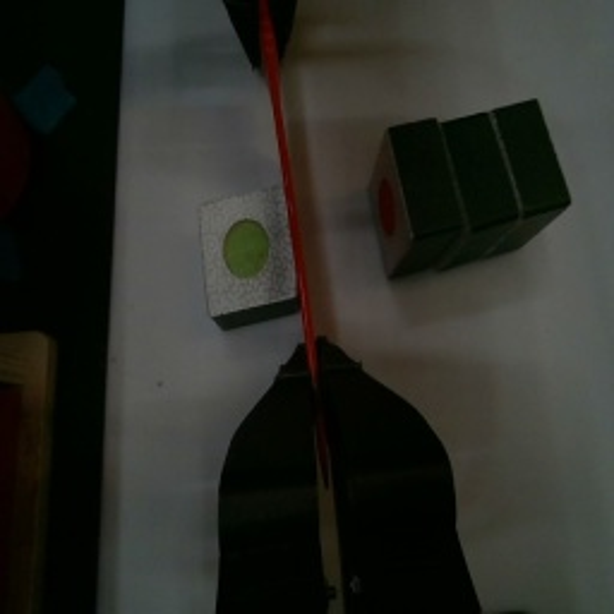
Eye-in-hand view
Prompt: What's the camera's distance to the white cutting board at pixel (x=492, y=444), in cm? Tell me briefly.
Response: The range from the camera to the white cutting board at pixel (x=492, y=444) is 15 cm.

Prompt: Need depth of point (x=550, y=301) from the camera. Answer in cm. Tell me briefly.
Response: Looking through the camera, point (x=550, y=301) is about 15 cm away.

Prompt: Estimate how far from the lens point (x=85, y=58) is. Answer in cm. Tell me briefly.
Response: In camera coordinates, point (x=85, y=58) has a depth of 17 cm.

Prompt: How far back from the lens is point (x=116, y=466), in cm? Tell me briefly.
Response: The estimated depth of point (x=116, y=466) from the camera is 14 cm.

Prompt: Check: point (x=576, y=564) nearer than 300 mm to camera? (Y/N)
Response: Y

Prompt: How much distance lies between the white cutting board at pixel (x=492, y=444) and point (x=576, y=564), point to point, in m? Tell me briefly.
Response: The white cutting board at pixel (x=492, y=444) and point (x=576, y=564) are 0.04 m apart.

